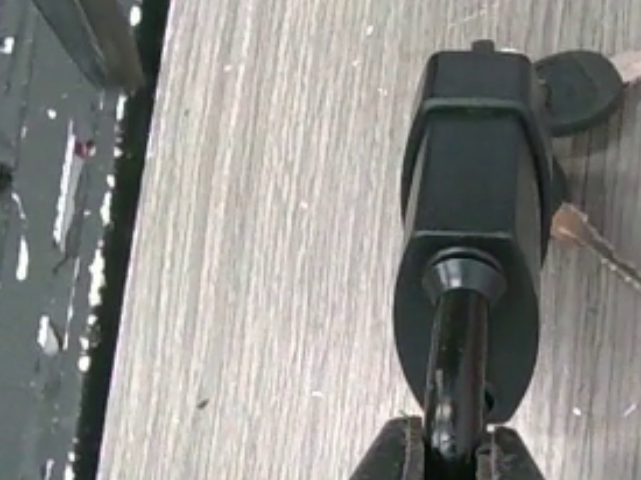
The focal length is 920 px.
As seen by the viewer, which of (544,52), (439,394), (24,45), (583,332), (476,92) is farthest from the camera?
(24,45)

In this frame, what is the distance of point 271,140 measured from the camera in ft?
0.931

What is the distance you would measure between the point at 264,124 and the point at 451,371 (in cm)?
16.6

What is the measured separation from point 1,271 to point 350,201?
0.408ft

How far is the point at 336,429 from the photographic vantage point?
10.05 inches

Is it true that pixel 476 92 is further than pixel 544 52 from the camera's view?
No

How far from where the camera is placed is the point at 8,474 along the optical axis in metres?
0.301

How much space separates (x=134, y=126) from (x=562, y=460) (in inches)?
6.80

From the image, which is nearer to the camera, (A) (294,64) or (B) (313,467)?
(B) (313,467)

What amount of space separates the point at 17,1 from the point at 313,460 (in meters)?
0.191

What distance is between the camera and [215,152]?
291 mm

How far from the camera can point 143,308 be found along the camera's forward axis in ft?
0.955

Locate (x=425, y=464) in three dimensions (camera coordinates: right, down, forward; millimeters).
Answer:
(14, 31, 123)

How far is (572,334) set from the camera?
232mm

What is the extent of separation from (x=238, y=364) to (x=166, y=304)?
32 mm

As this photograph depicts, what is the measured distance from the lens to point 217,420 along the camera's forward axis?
0.893ft

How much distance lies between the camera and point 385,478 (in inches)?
4.43

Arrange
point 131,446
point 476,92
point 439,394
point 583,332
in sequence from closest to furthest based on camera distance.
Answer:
1. point 439,394
2. point 476,92
3. point 583,332
4. point 131,446

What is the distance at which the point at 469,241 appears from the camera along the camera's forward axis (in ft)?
0.467

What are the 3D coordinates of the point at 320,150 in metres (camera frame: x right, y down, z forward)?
(0.001, -0.026, 0.276)

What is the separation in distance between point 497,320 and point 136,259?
17.2 cm

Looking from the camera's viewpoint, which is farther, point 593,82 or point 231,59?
point 231,59

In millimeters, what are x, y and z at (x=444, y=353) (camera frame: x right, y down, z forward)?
(18, 17, 135)
